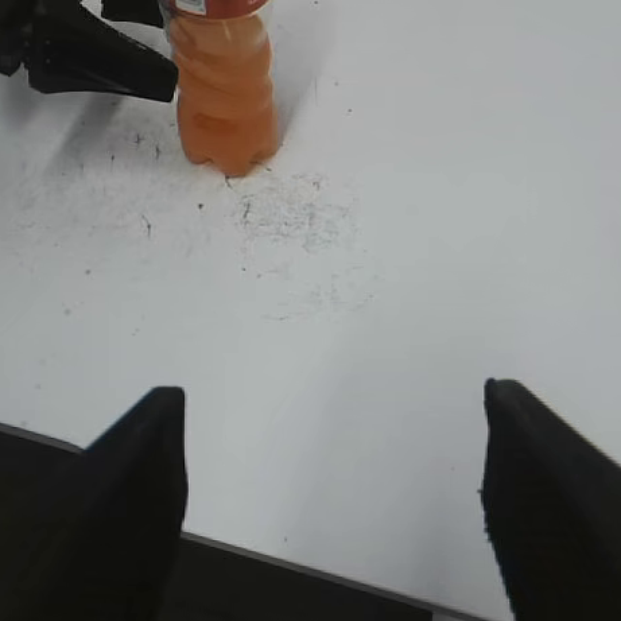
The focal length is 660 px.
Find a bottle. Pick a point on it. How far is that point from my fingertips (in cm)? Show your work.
Where the fingertips would meet: at (339, 436), depth ≈ 12.1 cm
Bottle: at (222, 96), depth ≈ 35.0 cm
Forward = object depth − fingertip depth = 35.0 − 12.1 = 22.9 cm
Right of the fingertips ≈ -6.3 cm
Down from the fingertips ≈ -13.2 cm
Distance = √(forward² + right² + down²) = √(22.9² + (-6.3)² + (-13.2)²) = 27.2 cm
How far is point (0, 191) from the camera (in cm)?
40.5
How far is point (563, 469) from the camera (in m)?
0.087
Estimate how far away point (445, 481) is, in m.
0.328
